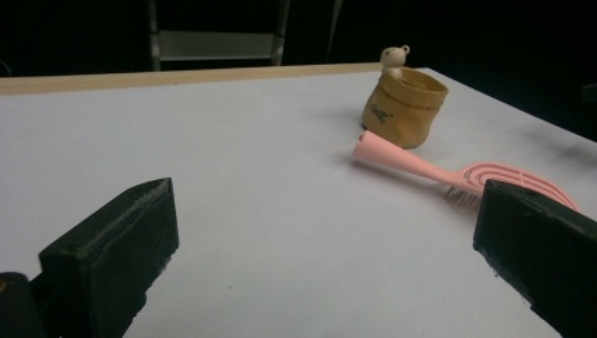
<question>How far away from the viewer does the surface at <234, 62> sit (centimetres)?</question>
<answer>Roughly 194.9 centimetres</answer>
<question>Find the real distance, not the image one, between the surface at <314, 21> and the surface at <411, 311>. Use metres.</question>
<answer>Roughly 2.147 metres</answer>
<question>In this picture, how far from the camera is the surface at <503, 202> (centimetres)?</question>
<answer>Roughly 7.9 centimetres</answer>
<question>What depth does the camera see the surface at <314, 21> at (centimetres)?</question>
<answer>Roughly 205.3 centimetres</answer>
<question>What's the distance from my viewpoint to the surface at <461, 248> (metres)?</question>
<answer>Roughly 0.259 metres</answer>
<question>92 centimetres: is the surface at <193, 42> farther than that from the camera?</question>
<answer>Yes</answer>
